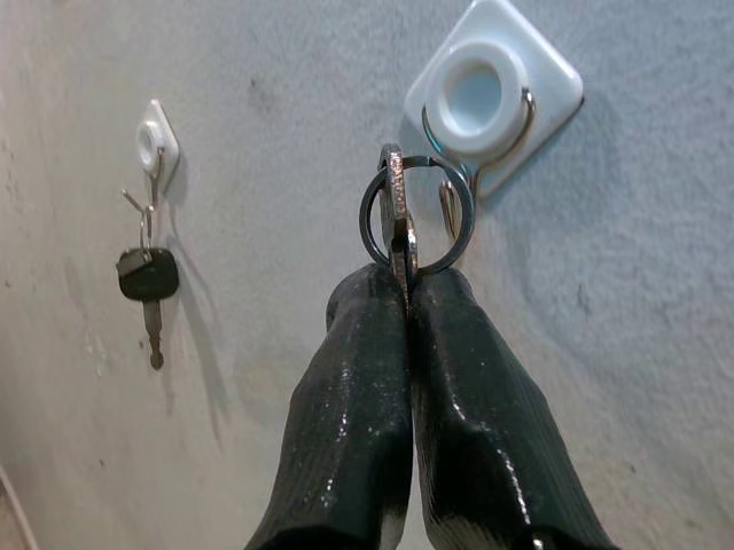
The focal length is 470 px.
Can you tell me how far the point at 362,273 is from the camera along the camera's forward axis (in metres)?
0.101

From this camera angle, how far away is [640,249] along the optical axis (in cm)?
11.0

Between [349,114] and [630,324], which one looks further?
[349,114]

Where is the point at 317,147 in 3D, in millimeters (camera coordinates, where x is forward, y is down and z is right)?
(184, -48, -20)

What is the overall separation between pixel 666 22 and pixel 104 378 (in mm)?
496

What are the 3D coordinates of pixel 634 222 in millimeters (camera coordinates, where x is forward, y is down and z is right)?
(110, -11, 65)

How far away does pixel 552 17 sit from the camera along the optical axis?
0.114 m

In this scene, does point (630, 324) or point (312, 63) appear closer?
point (630, 324)

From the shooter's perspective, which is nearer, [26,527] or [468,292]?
[468,292]

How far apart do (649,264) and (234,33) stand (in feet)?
0.635

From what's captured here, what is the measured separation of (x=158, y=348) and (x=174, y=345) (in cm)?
1.7

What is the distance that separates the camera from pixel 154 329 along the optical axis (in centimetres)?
29.2

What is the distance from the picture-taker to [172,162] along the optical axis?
0.267 metres

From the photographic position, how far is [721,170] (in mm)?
97

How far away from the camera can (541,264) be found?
128mm

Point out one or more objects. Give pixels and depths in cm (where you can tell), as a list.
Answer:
- keys [396,225]: 10.0 cm
- key ring [415,214]

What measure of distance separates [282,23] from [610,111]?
135 mm

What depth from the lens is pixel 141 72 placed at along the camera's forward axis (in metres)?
0.278
